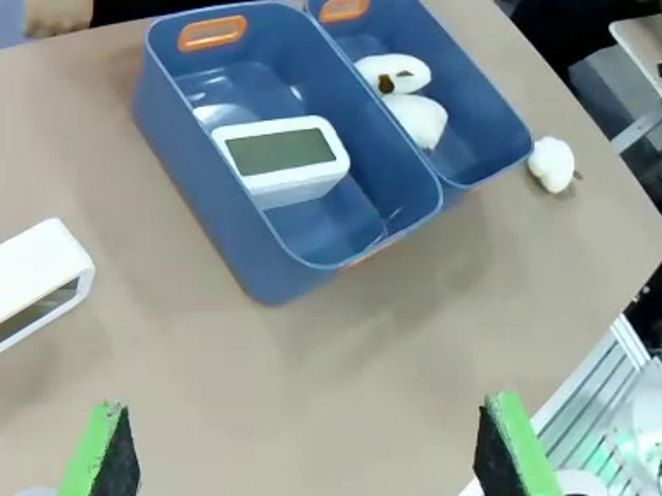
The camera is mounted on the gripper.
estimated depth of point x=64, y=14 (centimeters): 61.1
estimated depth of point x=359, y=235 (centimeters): 63.7
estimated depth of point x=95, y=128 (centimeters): 55.2
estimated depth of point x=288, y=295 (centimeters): 52.4
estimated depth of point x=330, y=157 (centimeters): 59.5
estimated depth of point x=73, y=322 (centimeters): 46.1
